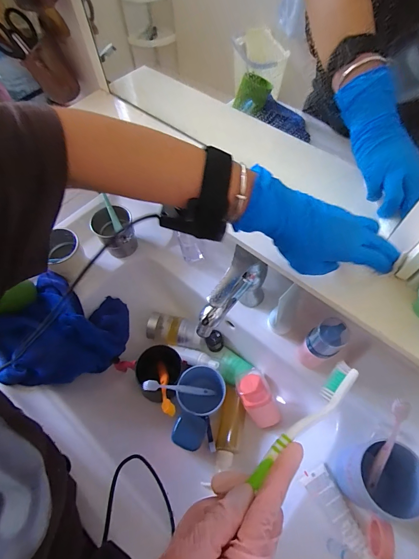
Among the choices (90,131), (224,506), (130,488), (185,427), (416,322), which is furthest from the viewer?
(185,427)

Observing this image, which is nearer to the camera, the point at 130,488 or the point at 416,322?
the point at 416,322

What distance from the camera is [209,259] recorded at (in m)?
0.609

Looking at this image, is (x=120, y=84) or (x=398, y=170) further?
(x=120, y=84)

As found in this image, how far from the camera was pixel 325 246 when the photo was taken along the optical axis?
287mm

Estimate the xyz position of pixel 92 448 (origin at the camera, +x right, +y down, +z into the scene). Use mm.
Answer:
(-186, 268, 486)

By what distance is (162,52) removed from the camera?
6.684 feet

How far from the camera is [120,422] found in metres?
0.541

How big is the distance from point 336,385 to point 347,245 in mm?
132

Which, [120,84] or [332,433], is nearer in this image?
[332,433]

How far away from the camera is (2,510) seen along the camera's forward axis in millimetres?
233

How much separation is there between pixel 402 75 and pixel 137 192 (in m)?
0.594

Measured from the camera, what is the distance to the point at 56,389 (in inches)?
20.39

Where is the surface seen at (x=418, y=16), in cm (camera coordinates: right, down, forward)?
(34.6, -43.6, 49.4)

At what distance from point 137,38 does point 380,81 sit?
221.1 centimetres

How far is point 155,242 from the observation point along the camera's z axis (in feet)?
2.049

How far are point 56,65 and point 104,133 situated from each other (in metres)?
0.404

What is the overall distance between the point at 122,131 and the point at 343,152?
0.690m

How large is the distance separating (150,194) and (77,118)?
75 mm

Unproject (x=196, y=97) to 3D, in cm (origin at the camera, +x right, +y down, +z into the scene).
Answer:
(-2.3, -31.6, 52.2)

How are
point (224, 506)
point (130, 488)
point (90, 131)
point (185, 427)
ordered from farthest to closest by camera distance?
point (185, 427) → point (130, 488) → point (90, 131) → point (224, 506)

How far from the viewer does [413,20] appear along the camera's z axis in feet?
1.633

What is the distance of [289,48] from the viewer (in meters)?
1.530
